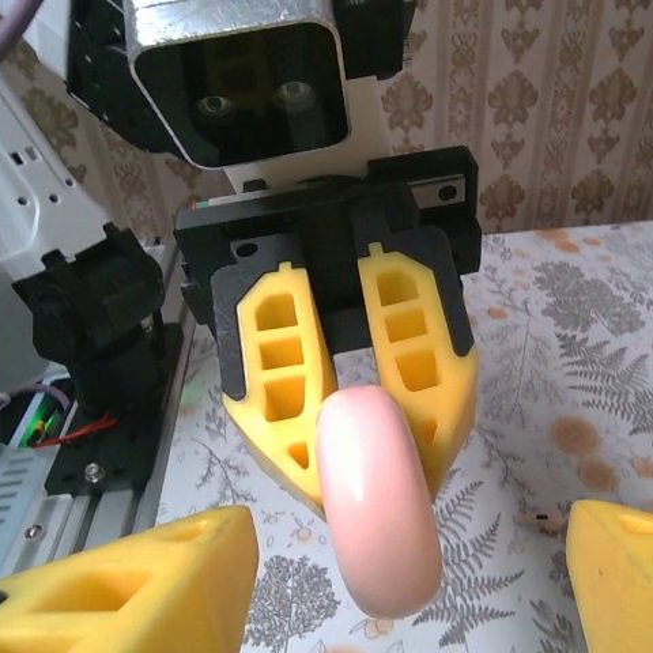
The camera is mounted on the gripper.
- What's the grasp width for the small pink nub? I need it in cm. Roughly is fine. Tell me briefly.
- Roughly 2 centimeters.
